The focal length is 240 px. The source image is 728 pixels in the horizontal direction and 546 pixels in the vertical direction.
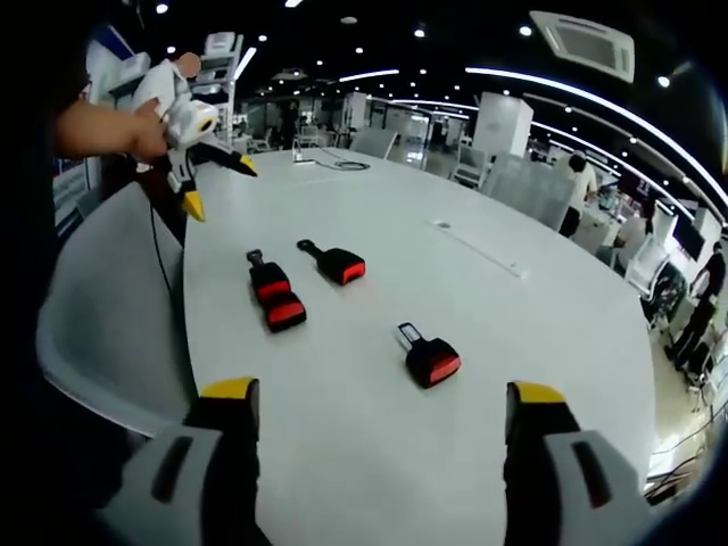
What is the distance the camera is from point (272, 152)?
1.496m

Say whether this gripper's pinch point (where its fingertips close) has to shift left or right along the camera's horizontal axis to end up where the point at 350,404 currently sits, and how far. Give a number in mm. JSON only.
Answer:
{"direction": "left", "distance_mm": 26}

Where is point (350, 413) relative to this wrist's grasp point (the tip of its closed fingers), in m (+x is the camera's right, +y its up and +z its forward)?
(-0.025, -0.071, 0.083)

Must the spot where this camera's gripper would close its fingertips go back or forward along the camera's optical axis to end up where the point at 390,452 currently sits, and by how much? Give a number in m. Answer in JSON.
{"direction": "forward", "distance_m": 0.053}

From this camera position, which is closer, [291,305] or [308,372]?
[308,372]

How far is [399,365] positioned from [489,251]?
0.402 metres

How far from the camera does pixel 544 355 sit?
0.283 metres

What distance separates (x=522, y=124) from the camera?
3486 millimetres

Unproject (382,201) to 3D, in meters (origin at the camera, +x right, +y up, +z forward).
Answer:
(0.031, 0.233, 0.714)

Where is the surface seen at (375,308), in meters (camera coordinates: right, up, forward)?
(0.005, -0.044, 0.334)

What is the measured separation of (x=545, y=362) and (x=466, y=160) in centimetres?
349.3

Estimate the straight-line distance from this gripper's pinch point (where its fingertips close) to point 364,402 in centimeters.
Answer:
11.5

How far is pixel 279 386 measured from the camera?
22.0 centimetres

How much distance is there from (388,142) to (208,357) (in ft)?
5.618

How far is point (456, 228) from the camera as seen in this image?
2.034 feet

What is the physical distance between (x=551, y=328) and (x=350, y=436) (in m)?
0.370

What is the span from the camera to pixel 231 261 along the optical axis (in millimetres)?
385

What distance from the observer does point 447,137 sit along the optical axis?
531.7cm

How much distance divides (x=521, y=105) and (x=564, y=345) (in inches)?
208.71

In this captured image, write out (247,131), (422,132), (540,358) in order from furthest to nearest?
1. (422,132)
2. (247,131)
3. (540,358)

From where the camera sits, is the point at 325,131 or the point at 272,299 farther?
the point at 325,131

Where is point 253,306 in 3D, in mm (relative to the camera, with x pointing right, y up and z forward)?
(-167, -40, 306)

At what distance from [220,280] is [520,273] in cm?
59.7

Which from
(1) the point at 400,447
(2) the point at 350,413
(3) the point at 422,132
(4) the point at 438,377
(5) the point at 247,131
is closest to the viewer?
(1) the point at 400,447

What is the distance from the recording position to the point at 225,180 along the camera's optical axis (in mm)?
849

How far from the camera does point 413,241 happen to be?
514mm
